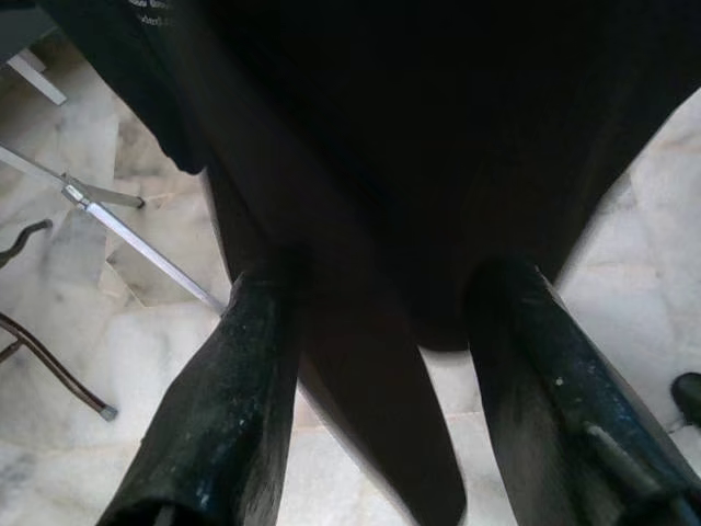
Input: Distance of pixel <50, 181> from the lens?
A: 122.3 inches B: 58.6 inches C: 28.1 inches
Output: C
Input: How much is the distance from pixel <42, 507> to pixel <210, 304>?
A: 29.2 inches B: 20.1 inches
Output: B
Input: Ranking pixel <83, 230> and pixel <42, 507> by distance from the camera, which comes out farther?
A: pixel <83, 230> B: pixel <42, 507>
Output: A
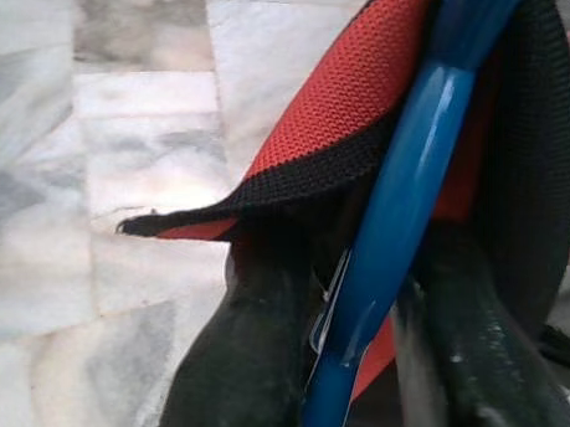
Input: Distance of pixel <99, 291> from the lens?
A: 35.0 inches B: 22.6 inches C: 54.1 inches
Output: A
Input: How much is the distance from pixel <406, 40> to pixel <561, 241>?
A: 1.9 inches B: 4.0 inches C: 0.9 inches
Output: A
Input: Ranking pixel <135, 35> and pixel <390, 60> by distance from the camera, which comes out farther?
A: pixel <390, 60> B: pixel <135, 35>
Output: B
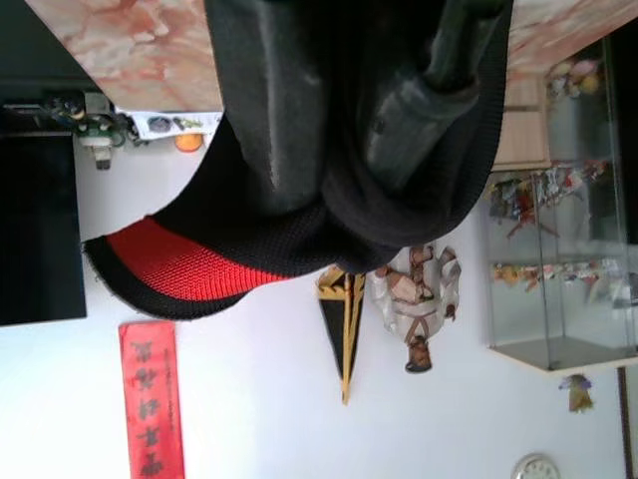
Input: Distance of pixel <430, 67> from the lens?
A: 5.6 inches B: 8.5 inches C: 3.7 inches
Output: C
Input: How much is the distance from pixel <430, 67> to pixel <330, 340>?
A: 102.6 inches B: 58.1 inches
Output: B
